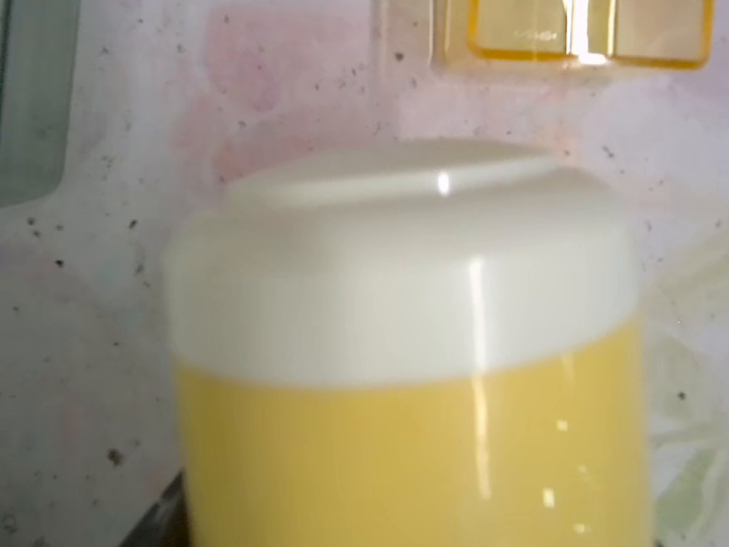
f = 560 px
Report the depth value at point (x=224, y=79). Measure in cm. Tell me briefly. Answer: The estimated depth of point (x=224, y=79) from the camera is 11.8cm.
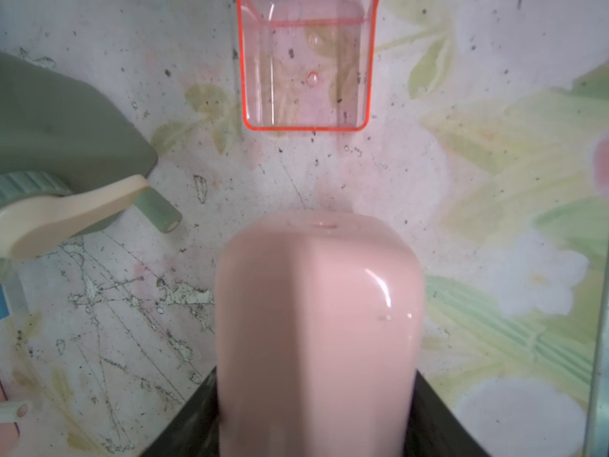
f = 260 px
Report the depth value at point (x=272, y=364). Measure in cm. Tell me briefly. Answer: The estimated depth of point (x=272, y=364) from the camera is 6.5cm.
